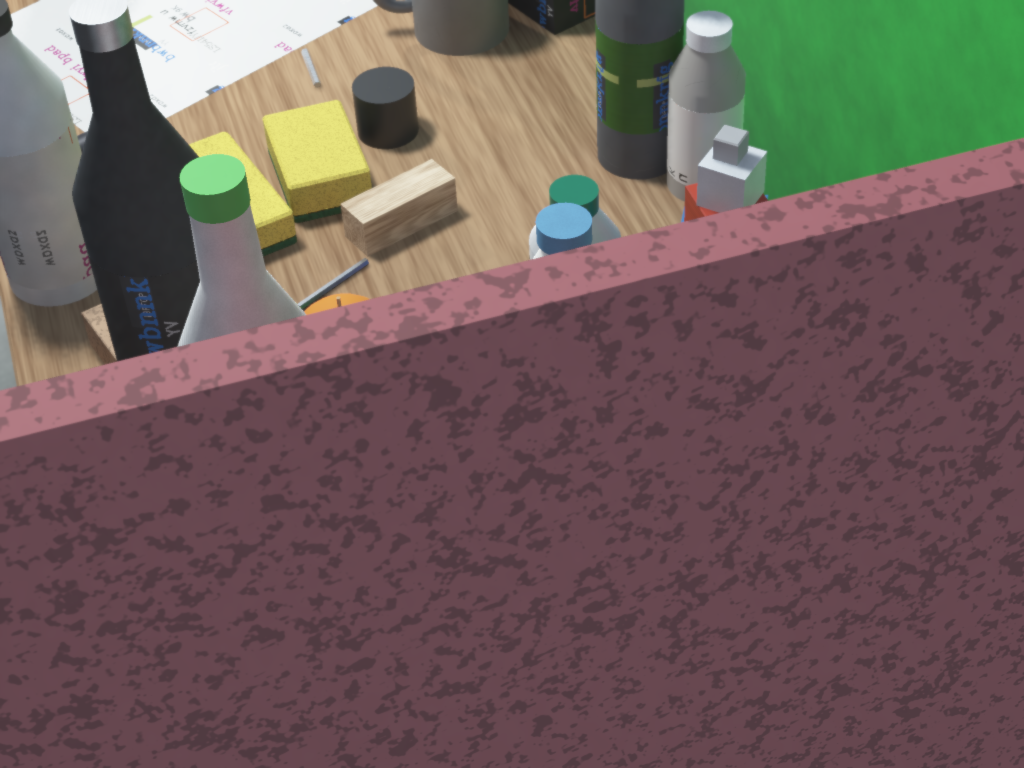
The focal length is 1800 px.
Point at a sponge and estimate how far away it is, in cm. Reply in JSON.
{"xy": [316, 159], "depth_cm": 126.5}
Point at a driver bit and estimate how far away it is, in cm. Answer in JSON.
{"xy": [333, 283], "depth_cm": 121.5}
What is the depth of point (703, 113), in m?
1.21
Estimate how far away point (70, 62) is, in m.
1.42
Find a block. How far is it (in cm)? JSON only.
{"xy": [399, 207], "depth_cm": 123.2}
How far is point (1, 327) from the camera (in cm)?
241.3
